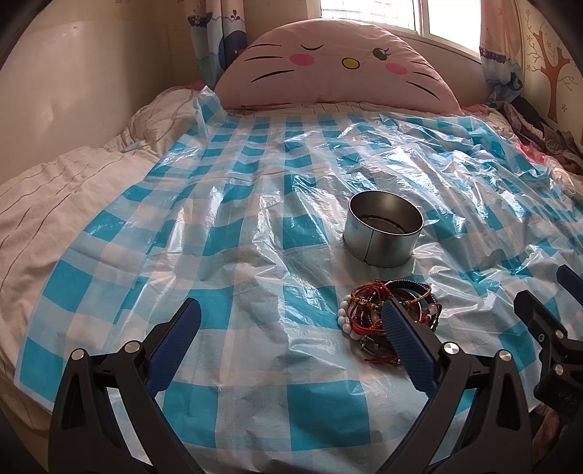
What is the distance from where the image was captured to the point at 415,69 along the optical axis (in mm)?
646

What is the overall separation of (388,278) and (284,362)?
0.15 m

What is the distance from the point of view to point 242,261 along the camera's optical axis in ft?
0.85

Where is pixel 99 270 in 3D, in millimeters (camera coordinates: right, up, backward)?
(-228, -40, -196)

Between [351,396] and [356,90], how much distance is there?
3.165 feet

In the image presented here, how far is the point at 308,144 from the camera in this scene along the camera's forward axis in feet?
1.79

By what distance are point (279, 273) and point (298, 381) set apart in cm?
12.4

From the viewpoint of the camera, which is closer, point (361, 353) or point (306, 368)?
point (306, 368)

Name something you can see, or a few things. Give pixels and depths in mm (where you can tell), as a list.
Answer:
- white quilt (55, 190)
- blue-and-white checked plastic sheet (255, 226): 295 mm
- round metal tin (383, 230)

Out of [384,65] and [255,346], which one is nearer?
[255,346]

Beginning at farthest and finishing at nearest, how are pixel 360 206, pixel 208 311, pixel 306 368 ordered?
pixel 360 206, pixel 208 311, pixel 306 368

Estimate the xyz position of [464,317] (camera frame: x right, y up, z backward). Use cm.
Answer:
(18.2, -8.3, -17.0)

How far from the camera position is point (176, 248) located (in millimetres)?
275

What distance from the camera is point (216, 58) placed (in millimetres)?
689

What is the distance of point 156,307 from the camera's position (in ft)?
0.65

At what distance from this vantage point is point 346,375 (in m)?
0.14

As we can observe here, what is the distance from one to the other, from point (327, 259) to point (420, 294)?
0.11 metres

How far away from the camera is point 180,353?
8.1 centimetres
